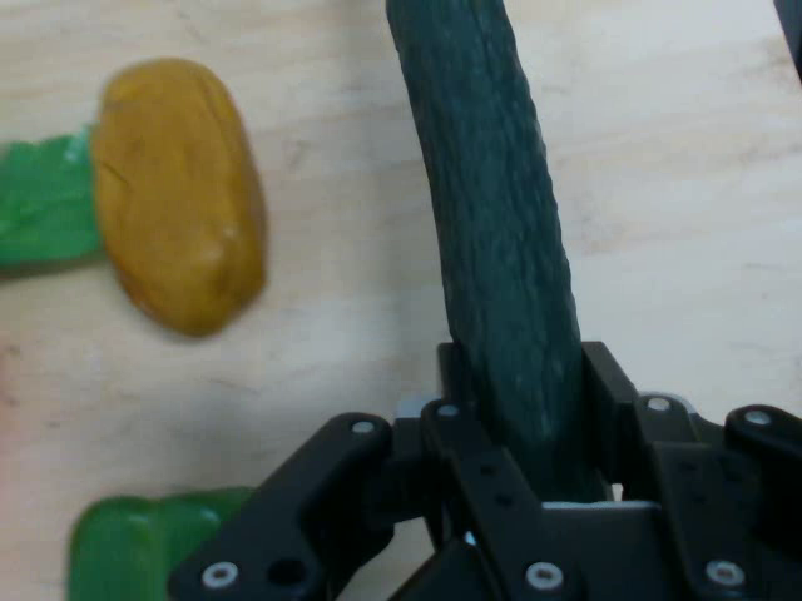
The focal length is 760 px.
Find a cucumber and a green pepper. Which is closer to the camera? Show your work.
Cucumber: pixel (510, 307), depth ≈ 17.6 cm
Green pepper: pixel (129, 541), depth ≈ 20.4 cm
Comparison: 17.6 < 20.4
Closer: cucumber
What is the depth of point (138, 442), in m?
0.268
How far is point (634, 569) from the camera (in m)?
0.103
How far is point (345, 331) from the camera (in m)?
0.277
